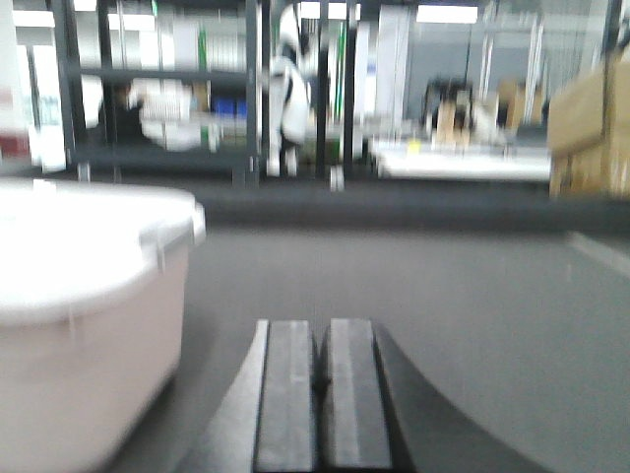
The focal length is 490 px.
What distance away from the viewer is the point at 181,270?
1.421 ft

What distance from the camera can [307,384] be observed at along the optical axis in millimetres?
87

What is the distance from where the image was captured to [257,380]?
8.9cm

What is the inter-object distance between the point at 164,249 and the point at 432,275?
0.484 metres

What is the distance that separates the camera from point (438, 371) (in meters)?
0.474

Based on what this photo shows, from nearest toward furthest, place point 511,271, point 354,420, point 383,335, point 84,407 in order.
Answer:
point 354,420 < point 383,335 < point 84,407 < point 511,271

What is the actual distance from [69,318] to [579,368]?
45.3 centimetres

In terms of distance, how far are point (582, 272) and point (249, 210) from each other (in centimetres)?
59.7

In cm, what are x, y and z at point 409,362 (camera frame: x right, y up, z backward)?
(2.0, -2.9, -10.1)

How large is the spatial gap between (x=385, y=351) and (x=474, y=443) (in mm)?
30

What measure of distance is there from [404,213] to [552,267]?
29.6 cm

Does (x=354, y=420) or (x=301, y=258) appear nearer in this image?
(x=354, y=420)

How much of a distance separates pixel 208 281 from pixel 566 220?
721 millimetres

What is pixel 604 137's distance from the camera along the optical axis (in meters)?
1.109

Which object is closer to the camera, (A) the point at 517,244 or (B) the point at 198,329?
(B) the point at 198,329

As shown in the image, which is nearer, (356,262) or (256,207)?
(356,262)

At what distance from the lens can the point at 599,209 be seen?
98.2 centimetres

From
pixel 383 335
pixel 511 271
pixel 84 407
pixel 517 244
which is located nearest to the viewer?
pixel 383 335

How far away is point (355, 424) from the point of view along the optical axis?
7.8cm

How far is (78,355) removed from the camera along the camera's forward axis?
0.282 m

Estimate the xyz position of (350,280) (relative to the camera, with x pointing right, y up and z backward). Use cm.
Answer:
(5.6, -8.9, -71.2)

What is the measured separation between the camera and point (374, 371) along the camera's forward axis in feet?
0.298

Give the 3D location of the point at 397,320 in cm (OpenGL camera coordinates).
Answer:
(10.0, -12.1, -58.1)
